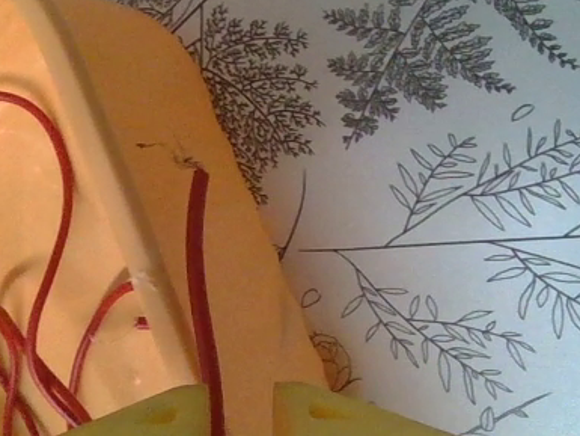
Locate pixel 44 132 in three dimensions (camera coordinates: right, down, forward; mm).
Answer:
(-83, -29, 191)

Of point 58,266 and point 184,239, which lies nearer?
point 184,239

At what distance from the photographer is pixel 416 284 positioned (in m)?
0.150

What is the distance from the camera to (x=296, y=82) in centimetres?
15.3

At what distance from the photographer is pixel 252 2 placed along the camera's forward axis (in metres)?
0.154

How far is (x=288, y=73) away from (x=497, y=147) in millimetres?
55

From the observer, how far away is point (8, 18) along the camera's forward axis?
15.4cm

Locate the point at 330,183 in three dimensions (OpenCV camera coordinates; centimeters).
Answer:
(1.0, -0.9, 15.5)

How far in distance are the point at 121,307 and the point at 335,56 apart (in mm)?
106

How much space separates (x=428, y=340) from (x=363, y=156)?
0.159 feet

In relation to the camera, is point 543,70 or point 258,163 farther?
point 258,163

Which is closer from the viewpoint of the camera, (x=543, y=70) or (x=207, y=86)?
(x=543, y=70)

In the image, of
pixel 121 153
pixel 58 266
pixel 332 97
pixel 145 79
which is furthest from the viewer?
pixel 58 266

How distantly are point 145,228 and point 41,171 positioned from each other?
112mm

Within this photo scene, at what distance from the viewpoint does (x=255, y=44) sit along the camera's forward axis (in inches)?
6.14

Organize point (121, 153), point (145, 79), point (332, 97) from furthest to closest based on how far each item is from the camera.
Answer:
point (332, 97)
point (145, 79)
point (121, 153)

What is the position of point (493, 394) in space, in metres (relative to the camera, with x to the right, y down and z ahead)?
(0.048, 0.042, 0.147)

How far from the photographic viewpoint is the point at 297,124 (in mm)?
155

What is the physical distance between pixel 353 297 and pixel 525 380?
44mm

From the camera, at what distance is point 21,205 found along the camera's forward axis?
0.203 metres

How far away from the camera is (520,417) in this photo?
0.146 m

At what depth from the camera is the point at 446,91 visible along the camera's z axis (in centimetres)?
13.8

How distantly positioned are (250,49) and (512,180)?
0.074 meters
